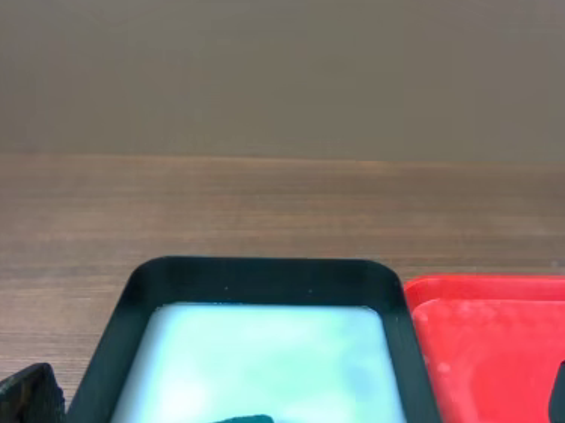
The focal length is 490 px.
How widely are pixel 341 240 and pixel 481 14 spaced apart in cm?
31.1

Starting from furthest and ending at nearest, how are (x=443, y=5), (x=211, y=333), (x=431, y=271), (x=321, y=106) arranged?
(x=321, y=106) > (x=443, y=5) > (x=431, y=271) > (x=211, y=333)

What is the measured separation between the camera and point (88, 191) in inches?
21.13

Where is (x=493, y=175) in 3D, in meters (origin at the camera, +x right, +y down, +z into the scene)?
(0.258, -0.044, 0.585)

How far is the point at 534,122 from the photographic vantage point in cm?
59.9

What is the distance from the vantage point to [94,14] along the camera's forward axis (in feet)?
1.800

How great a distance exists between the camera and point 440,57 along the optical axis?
0.562m

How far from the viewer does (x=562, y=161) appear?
2.050 ft

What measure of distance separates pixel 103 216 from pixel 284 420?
29.9 centimetres

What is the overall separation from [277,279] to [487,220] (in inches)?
9.93

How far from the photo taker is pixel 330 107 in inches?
23.45

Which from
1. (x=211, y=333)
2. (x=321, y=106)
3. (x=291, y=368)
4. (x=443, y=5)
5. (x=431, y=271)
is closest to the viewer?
(x=291, y=368)

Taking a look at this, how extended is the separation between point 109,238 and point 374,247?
0.243 metres

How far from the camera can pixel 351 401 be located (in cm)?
29.2

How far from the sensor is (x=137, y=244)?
446 millimetres

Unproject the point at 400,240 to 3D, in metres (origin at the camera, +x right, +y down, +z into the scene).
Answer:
(0.111, 0.027, 0.457)

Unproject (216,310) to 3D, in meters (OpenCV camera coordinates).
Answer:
(-0.048, 0.074, 0.364)

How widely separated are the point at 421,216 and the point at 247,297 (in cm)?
22.1

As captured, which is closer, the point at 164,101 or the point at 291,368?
the point at 291,368

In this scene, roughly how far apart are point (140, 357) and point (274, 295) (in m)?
0.102

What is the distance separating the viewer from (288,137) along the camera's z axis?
2.022ft

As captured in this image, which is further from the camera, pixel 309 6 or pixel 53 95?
pixel 53 95

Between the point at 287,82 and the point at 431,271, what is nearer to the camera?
the point at 431,271
